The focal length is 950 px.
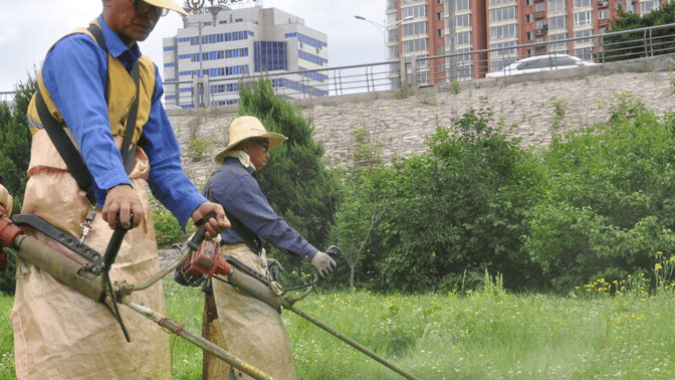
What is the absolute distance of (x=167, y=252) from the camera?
2143 centimetres

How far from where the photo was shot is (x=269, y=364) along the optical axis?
531 cm

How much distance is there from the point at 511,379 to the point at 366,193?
35.1 feet

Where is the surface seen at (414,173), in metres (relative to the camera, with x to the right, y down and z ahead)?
(1.25, -0.27, 15.63)

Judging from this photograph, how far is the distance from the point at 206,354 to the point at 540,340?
104 inches

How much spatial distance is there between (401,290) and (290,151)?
2.87 meters

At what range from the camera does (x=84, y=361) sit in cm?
314

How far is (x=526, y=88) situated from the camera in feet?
80.8

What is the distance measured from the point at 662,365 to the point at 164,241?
1643cm

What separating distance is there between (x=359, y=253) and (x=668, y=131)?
5006 millimetres

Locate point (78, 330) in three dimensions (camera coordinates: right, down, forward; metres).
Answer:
(-0.87, 0.47, 3.15)

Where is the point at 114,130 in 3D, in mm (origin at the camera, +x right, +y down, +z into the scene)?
(-814, -218, 3429)

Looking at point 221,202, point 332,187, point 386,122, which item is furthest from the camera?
point 386,122

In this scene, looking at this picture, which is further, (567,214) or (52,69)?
(567,214)

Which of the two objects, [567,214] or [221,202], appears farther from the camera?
[567,214]

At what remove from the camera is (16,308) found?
3266 mm

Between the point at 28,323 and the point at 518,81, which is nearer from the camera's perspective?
the point at 28,323

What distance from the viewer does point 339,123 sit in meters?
25.6

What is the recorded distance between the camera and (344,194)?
1617cm

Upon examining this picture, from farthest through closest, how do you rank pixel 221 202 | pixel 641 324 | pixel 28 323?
pixel 641 324, pixel 221 202, pixel 28 323

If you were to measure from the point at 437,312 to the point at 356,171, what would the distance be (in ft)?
32.6

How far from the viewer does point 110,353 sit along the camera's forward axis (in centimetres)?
319

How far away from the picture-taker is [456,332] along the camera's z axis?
297 inches
